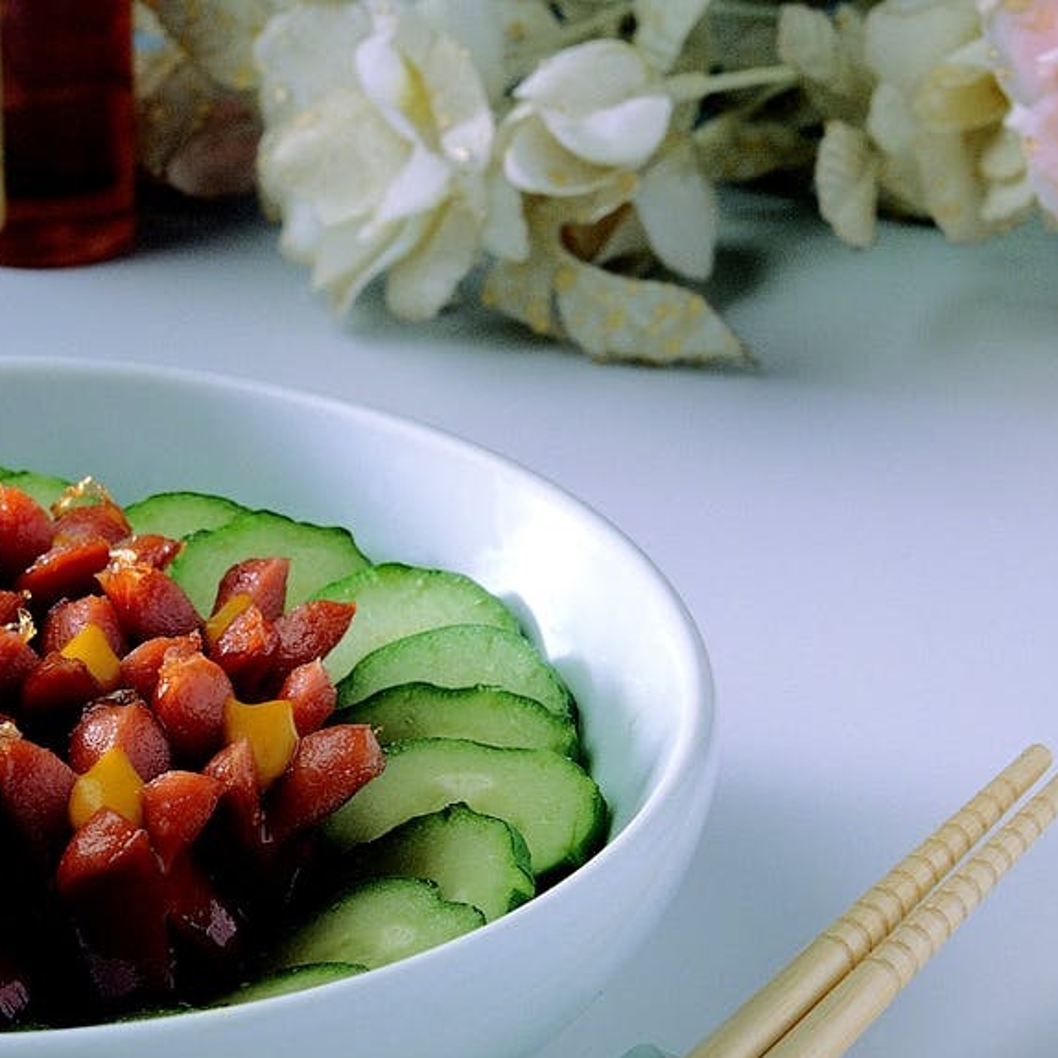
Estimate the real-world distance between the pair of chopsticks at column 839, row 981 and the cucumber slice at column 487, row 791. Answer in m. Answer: Roughly 0.055 m
